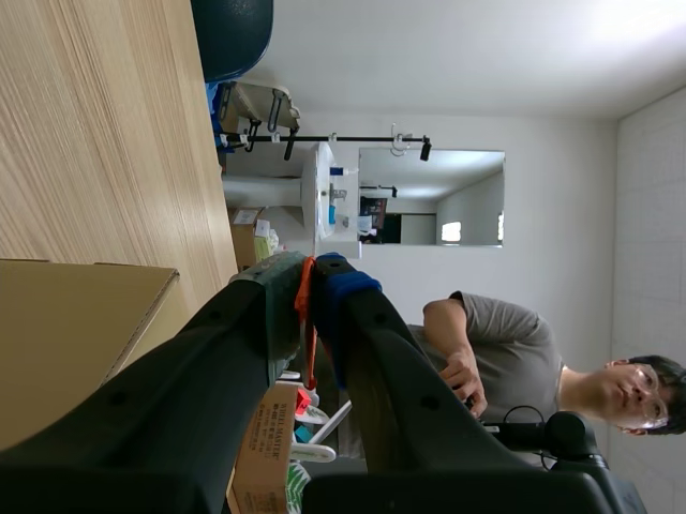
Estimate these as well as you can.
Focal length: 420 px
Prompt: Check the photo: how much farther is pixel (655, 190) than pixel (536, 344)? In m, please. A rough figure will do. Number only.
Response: 1.2

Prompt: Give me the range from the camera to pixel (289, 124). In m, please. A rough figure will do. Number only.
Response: 2.2

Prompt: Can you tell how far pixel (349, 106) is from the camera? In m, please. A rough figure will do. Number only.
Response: 2.4

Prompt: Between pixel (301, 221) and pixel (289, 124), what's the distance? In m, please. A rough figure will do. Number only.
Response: 0.5

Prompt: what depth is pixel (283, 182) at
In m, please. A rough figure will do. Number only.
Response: 2.4

